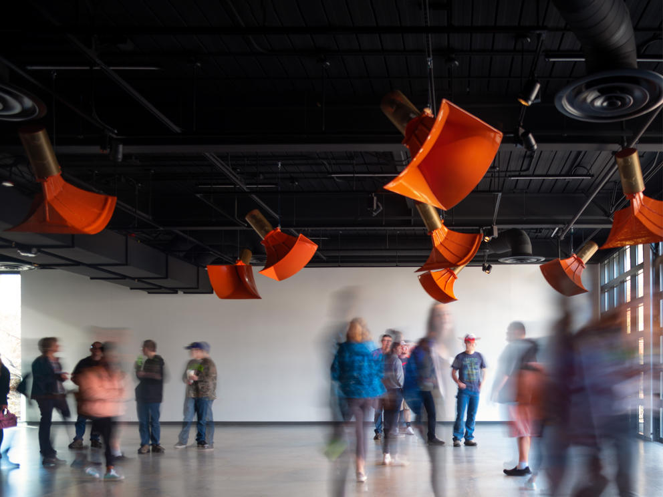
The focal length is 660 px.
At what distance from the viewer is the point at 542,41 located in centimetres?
453

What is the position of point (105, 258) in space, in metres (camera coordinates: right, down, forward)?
(-3.62, 0.15, 10.58)

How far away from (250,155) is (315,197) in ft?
7.75

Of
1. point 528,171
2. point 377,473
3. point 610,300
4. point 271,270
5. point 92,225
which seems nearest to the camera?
point 92,225

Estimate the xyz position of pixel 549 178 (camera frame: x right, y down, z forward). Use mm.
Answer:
(2886, -924, 8750)

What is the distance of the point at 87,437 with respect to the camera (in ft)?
38.6

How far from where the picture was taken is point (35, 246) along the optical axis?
962 centimetres

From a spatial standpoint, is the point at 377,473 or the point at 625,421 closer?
the point at 625,421

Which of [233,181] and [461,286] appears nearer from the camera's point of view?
[233,181]

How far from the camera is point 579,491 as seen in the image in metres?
4.04

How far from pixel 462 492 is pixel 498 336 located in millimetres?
9028

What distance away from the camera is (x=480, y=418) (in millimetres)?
14633

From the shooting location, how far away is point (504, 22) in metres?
5.05

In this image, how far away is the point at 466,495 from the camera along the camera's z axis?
6.19 meters

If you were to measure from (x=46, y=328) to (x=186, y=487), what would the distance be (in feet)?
33.8

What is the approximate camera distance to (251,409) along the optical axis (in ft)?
49.2

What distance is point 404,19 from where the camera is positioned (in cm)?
501

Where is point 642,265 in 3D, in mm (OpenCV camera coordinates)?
(5431, 297, 11547)

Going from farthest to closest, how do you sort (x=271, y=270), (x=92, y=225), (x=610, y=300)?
(x=610, y=300)
(x=271, y=270)
(x=92, y=225)

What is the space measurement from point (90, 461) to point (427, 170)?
7.78m

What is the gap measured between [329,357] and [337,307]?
1.90ft

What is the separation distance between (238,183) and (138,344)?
8.70 m
